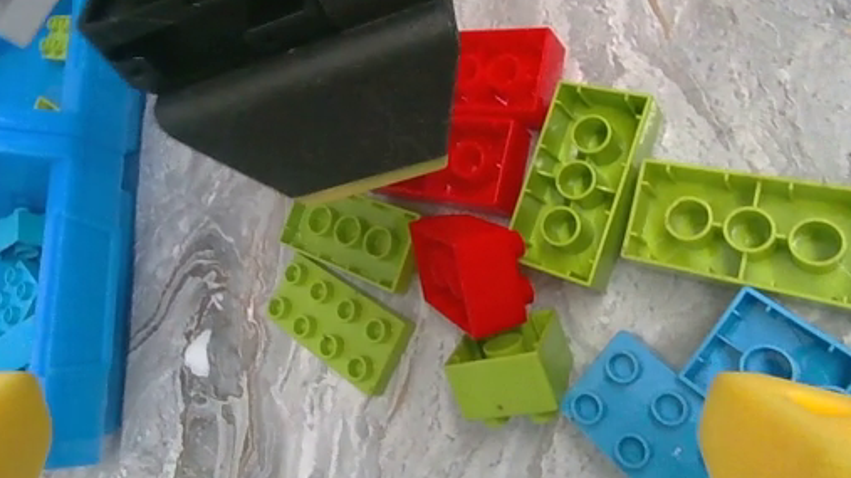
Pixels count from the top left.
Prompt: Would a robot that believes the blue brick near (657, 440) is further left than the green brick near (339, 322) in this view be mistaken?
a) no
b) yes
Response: b

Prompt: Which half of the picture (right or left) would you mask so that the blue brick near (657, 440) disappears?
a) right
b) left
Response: a

